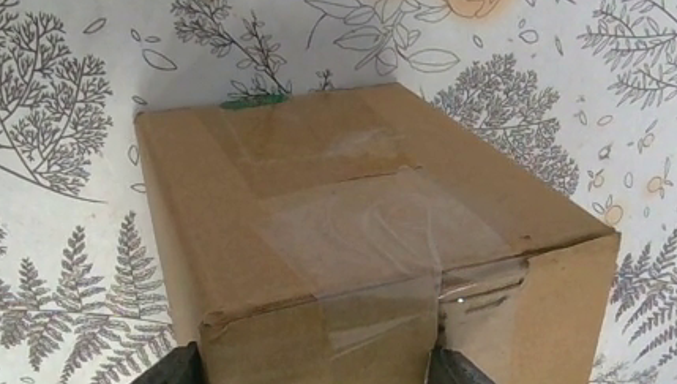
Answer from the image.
Of the spot at pixel (288, 356) and the spot at pixel (671, 280), the camera is closer to the spot at pixel (288, 356).
The spot at pixel (654, 320) lies at roughly 14.7in from the camera.
From where the picture was taken, the spot at pixel (30, 71) is about 8.1in away.
Of the spot at pixel (299, 335) and the spot at pixel (109, 168), nearest the camera position is the spot at pixel (299, 335).
The image puts the spot at pixel (111, 109) at a depth of 8.6in.
The 3D distance between the spot at pixel (288, 356) and the spot at pixel (654, 320) comes to 12.1in.
